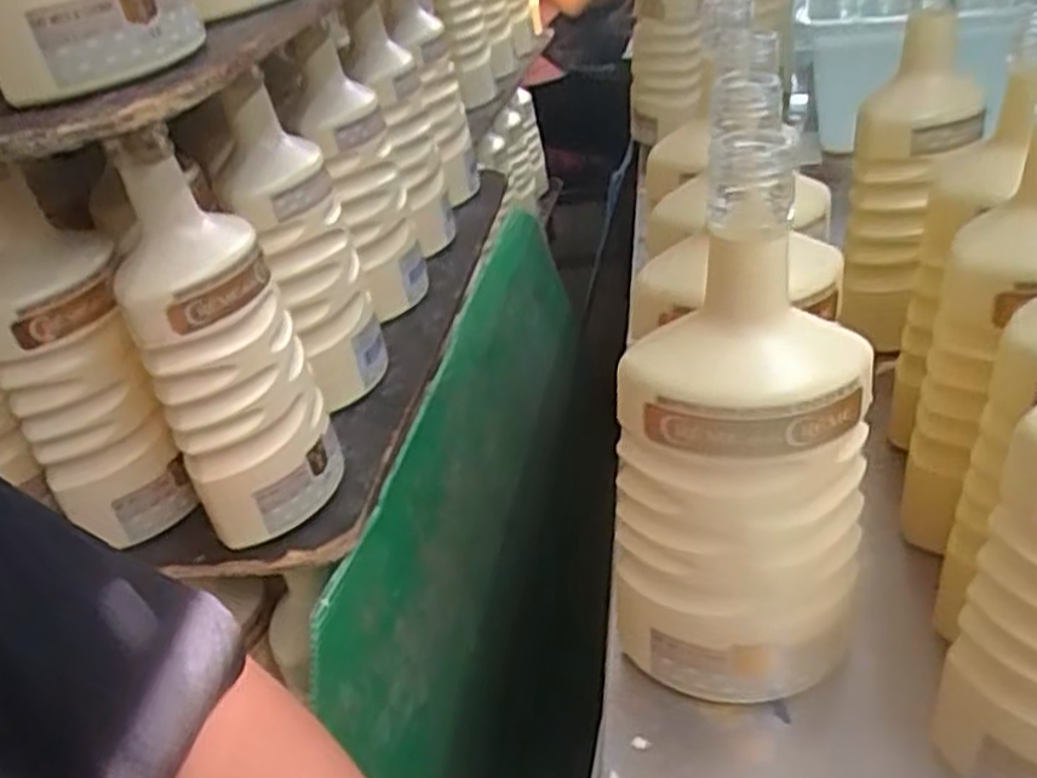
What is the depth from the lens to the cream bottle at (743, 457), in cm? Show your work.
Edge pixels: (761, 142), (721, 704)
Real size parallel to the image plane: about 24.0 cm
Size in the image = sqrt((761 - 721)^2 + (704 - 142)^2) = 563 px
Focal length: about 910 px
Distance from the camera = focal length * real size / size in the image = 910 * 24.0 / 563 = 38.8 cm
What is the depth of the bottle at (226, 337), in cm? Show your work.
Edge pixels: (134, 132), (293, 528)
Real size parallel to the image plane: about 23.3 cm
Size in the image = sqrt((293 - 134)^2 + (528 - 132)^2) = 427 px
Distance from the camera = focal length * real size / size in the image = 910 * 23.3 / 427 = 49.7 cm
